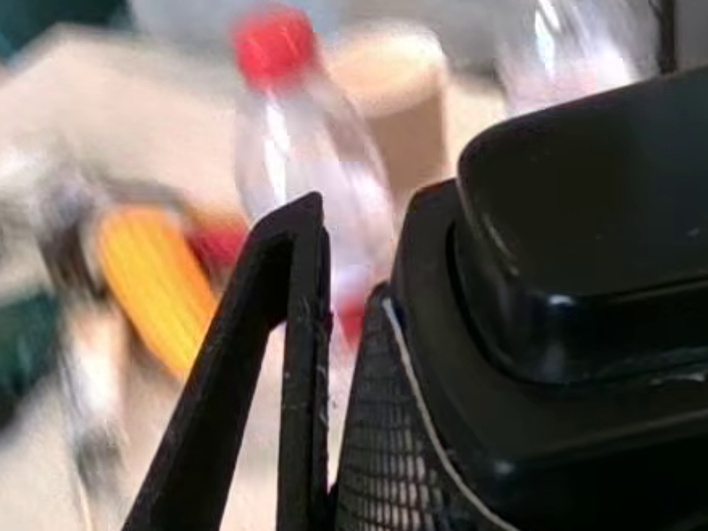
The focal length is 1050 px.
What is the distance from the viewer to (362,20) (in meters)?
0.816

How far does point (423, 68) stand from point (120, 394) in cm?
25.1

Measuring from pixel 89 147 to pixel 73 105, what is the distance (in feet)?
0.253

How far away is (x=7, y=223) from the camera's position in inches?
27.49

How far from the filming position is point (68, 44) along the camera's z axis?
97.2 centimetres

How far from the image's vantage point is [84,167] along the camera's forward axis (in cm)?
78.4

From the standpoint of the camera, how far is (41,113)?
862 millimetres

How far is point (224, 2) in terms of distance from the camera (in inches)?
33.92

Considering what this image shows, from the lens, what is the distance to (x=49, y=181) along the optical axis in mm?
689

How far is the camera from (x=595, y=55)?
1.576ft

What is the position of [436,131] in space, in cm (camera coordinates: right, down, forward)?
(4.7, -7.8, 61.8)

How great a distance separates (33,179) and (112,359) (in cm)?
19.4

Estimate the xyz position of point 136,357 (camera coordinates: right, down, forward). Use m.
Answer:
(-0.125, 0.053, 0.590)

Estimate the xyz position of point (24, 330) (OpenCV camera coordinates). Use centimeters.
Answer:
(-19.0, 3.7, 59.7)

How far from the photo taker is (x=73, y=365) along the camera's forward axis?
552 mm
